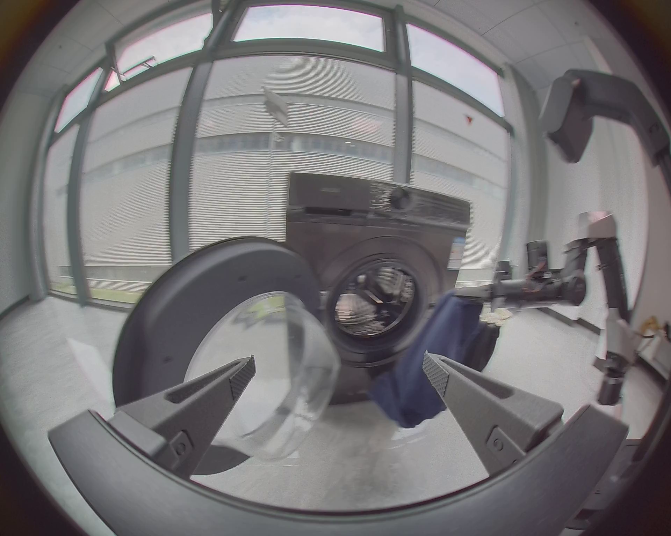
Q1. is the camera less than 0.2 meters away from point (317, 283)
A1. No

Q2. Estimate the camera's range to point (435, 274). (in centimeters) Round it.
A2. Approx. 54 centimeters

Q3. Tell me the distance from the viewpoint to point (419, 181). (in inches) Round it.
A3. Approx. 46 inches

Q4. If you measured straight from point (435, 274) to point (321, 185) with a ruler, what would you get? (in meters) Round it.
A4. Approx. 0.44 meters

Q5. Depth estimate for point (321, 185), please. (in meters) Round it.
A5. Approx. 0.41 meters

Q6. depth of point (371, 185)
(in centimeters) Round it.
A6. Approx. 43 centimeters

